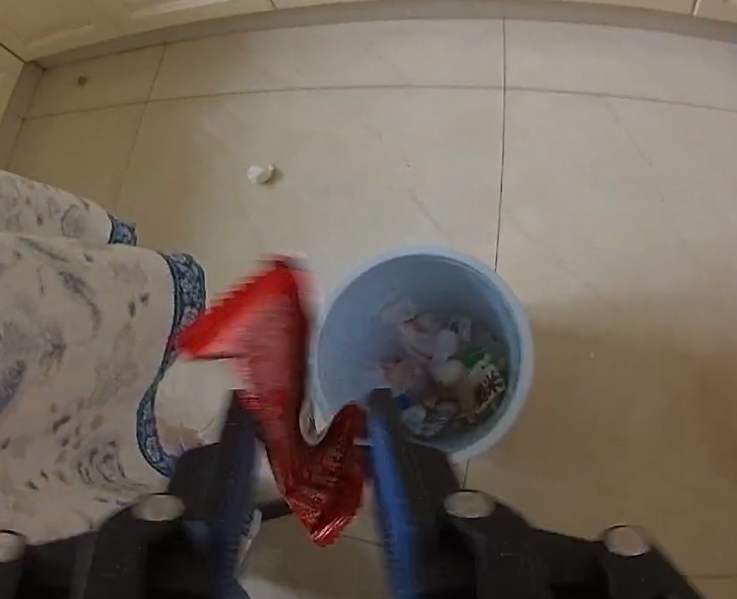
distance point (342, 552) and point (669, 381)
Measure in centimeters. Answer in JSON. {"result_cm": 57.1}
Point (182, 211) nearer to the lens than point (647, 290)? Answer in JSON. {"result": false}
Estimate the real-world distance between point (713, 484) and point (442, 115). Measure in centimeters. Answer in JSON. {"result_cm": 76.8}
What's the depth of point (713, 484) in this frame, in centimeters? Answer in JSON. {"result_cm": 66.7}
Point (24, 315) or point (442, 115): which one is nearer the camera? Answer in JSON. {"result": "point (24, 315)"}
